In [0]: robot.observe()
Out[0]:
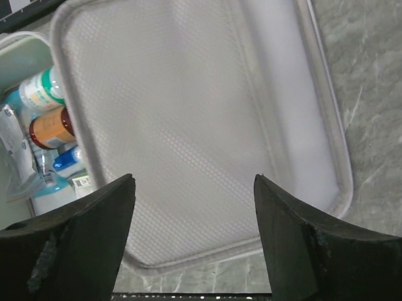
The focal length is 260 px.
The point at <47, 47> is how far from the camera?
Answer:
253 mm.
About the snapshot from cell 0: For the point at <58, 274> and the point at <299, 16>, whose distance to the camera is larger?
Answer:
The point at <299, 16>.
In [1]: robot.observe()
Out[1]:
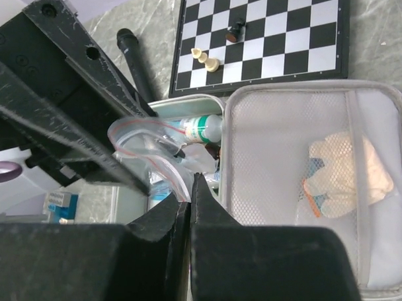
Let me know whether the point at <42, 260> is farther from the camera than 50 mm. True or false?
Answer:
False.
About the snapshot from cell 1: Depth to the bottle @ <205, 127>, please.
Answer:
419 mm.
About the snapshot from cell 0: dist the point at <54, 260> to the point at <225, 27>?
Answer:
219 mm.
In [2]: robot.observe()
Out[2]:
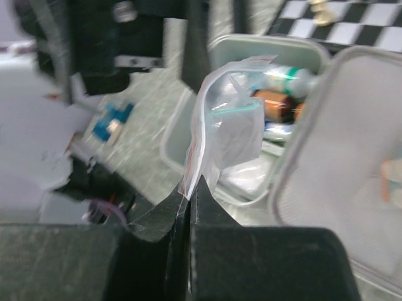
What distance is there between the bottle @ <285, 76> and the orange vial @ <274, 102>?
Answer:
45 mm.
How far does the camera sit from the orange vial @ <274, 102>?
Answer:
397 mm.
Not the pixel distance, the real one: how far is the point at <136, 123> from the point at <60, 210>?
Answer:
373 mm.
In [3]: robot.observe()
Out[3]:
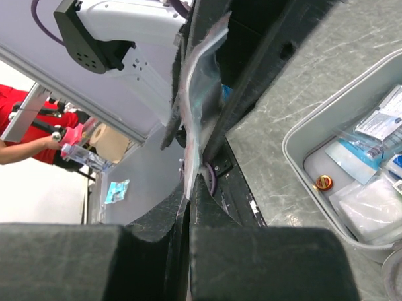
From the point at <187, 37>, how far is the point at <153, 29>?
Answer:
188 mm.
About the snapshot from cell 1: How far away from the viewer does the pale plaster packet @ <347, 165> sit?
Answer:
316 mm.
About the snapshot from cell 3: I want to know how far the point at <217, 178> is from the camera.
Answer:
624 mm.
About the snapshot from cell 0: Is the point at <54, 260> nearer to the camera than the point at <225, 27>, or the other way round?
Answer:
The point at <54, 260>.
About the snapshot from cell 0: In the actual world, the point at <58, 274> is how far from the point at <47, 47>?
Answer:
253 mm.
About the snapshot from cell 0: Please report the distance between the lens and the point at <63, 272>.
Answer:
74 mm.
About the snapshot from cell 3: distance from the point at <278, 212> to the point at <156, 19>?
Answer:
378 mm.
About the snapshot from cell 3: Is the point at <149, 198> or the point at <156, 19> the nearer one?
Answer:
The point at <156, 19>.
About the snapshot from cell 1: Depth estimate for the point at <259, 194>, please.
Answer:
338 mm.
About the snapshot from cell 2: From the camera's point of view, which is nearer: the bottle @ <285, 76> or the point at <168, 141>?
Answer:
The bottle @ <285, 76>.
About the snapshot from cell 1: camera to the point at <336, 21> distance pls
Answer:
359 mm.
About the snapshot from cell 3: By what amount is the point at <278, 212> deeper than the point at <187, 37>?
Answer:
334 mm.
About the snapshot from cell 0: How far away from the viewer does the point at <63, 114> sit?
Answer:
279 mm.
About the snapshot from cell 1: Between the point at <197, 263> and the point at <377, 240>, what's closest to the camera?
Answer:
The point at <197, 263>.
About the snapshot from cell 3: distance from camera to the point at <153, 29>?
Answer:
310 mm.
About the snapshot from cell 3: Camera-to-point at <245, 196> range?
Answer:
547 mm.
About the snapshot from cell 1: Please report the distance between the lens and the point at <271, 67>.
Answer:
404 mm.
